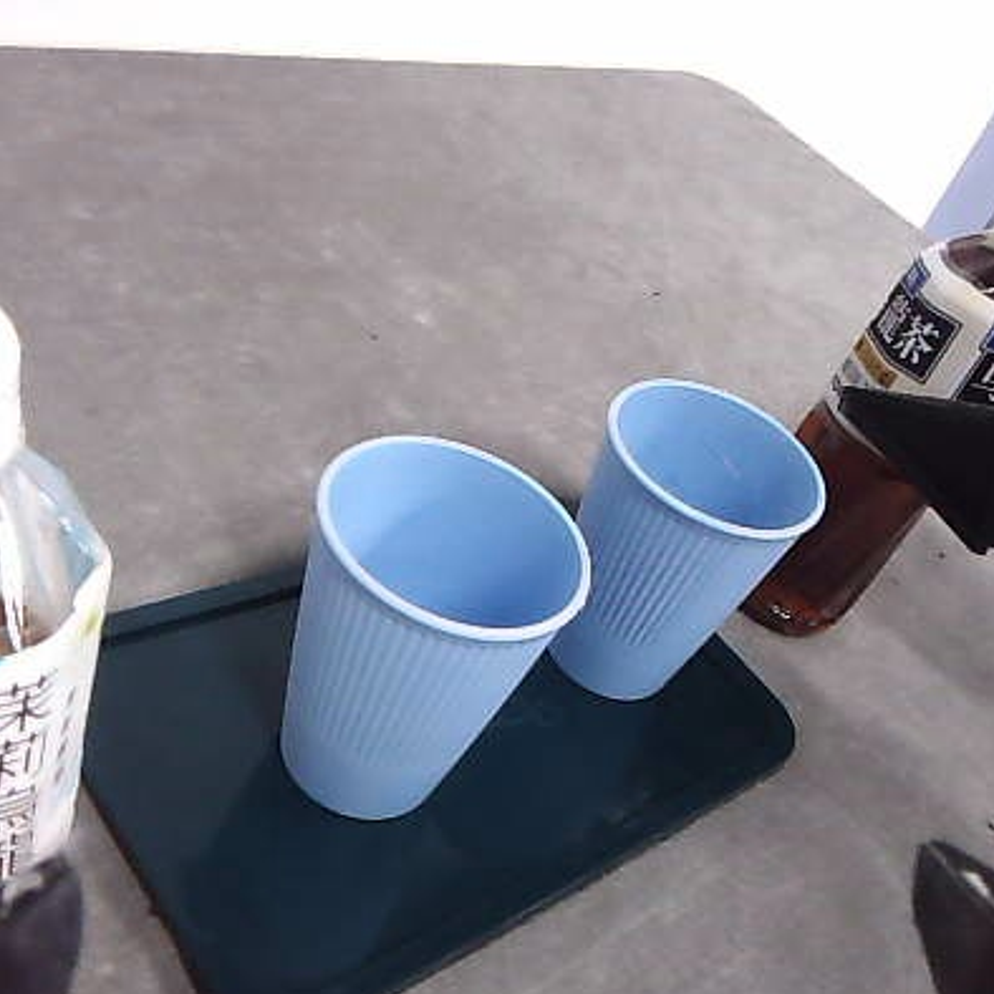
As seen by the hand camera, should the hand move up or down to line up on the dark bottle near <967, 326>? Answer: up
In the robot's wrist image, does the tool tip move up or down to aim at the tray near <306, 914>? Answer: down
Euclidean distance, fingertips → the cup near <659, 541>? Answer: approx. 11.2 in
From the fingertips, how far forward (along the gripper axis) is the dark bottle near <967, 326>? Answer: approx. 12.4 in
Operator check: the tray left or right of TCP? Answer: left
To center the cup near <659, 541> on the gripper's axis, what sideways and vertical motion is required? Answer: 2.1 in right, 1.8 in down
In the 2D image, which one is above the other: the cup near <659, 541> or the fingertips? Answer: the cup near <659, 541>
